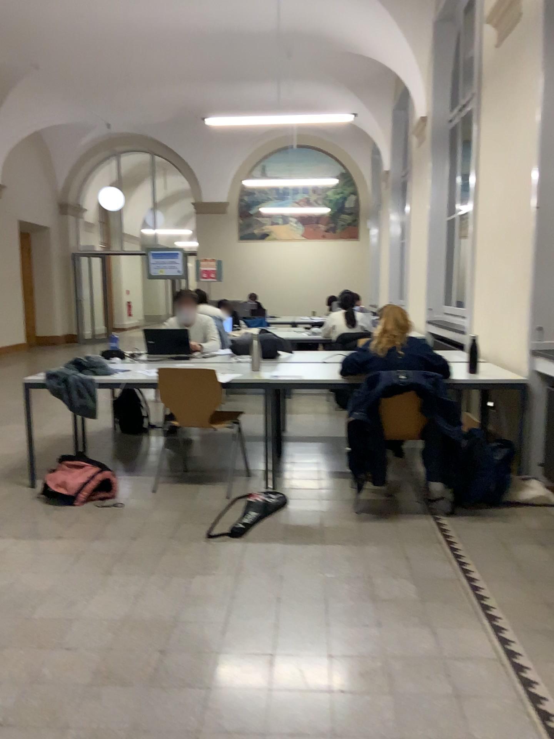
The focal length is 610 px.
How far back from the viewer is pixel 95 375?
4008 mm

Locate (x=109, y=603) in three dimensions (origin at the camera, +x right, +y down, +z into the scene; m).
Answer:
(-0.68, 0.99, 2.50)

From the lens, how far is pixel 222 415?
422 cm

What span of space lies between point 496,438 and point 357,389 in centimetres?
111

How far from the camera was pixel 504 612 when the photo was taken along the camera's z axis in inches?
96.1

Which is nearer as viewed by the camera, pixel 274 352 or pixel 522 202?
pixel 522 202

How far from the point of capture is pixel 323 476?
4.16m

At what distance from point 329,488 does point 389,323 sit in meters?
1.12

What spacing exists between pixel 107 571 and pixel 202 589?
480mm

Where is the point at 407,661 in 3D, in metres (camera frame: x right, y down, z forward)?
(0.45, 1.04, 2.12)

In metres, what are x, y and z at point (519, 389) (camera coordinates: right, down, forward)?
(1.53, 0.18, 3.86)

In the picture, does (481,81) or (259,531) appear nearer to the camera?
(259,531)

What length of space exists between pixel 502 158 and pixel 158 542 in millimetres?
3410

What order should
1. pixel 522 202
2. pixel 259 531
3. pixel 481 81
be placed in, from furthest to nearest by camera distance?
pixel 481 81 > pixel 522 202 > pixel 259 531

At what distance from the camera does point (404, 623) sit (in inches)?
92.5

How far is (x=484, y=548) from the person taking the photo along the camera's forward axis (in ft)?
9.90

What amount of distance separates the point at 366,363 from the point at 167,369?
125cm

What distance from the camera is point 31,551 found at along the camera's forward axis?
3008 millimetres

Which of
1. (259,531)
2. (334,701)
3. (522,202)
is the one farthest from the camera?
(522,202)

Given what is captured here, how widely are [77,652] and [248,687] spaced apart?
639 millimetres

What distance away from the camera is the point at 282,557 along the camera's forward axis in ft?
9.59

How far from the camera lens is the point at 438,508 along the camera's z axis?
352 cm

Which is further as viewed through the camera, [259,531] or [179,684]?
[259,531]
